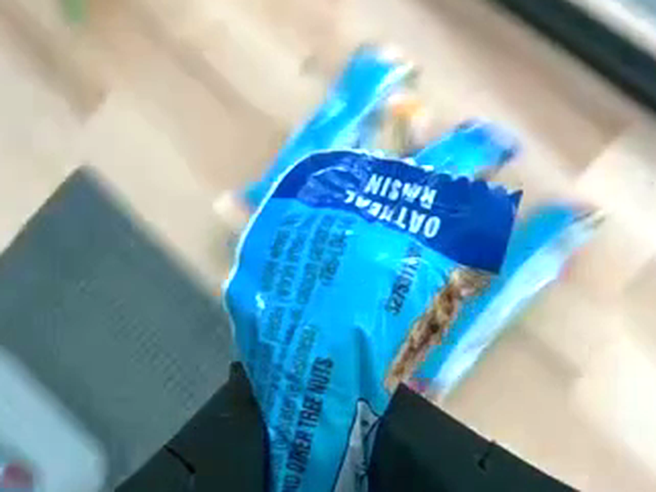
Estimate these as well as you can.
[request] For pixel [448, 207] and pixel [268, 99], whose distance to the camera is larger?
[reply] pixel [268, 99]
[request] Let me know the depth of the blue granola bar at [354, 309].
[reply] approx. 3.2 in
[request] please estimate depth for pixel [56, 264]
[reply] approx. 15.7 in
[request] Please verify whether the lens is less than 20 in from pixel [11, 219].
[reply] yep
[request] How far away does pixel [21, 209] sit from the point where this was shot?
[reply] approx. 16.2 in
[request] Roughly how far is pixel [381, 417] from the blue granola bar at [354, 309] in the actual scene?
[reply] approx. 0.6 in
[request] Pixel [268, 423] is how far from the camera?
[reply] approx. 3.2 in
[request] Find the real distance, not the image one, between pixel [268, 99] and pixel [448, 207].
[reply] approx. 12.9 in
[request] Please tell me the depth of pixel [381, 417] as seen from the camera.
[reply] approx. 3.4 in
